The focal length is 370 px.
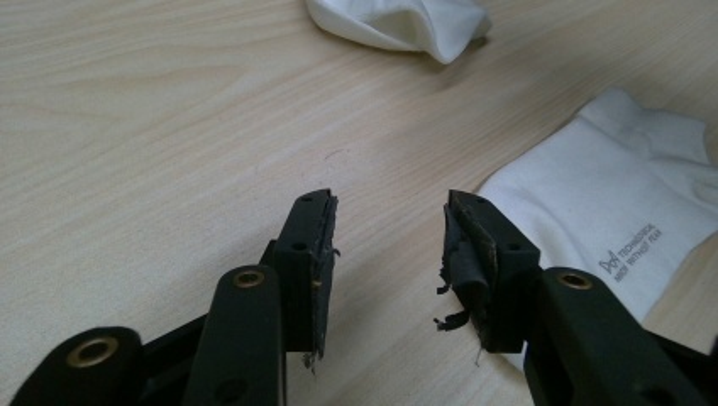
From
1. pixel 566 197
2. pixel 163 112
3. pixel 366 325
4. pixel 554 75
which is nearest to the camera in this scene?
pixel 366 325

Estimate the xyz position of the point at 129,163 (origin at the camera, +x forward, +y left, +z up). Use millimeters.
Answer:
(132, 83, 15)

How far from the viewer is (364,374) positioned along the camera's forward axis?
0.115 metres

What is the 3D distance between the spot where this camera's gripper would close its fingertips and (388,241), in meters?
0.027

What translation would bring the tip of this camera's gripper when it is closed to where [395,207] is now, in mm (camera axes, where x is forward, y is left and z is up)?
(34, -5, 6)

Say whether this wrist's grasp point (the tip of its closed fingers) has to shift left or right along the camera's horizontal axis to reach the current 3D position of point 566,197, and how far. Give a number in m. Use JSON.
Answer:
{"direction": "right", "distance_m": 0.085}

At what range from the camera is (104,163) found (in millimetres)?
130

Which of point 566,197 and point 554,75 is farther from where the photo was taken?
point 554,75

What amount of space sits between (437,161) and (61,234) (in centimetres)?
14.1

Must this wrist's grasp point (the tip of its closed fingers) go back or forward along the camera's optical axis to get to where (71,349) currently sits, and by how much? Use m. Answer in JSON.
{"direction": "back", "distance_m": 0.060}

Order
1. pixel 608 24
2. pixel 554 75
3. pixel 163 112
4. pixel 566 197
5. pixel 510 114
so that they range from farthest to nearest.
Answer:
1. pixel 608 24
2. pixel 554 75
3. pixel 510 114
4. pixel 566 197
5. pixel 163 112

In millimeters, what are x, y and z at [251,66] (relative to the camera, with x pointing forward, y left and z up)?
(167, 49, 62)

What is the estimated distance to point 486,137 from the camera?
178 millimetres

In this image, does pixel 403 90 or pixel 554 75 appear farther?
pixel 554 75

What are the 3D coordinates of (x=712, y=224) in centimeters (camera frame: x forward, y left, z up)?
(17.9, -17.3, -1.0)

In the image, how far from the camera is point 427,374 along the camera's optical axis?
0.392ft

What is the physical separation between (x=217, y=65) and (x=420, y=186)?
4.13 inches

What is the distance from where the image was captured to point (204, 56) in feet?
0.539

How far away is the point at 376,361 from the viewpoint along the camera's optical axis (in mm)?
118

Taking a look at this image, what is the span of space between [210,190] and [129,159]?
0.031 meters

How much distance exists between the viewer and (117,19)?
0.538ft

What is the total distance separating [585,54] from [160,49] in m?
0.246

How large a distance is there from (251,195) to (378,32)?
0.333 ft

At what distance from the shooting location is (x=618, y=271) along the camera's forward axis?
0.156m

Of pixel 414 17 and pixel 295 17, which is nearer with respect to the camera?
pixel 414 17

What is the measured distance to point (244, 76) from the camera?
164 mm

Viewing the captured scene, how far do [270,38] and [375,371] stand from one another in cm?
15.6
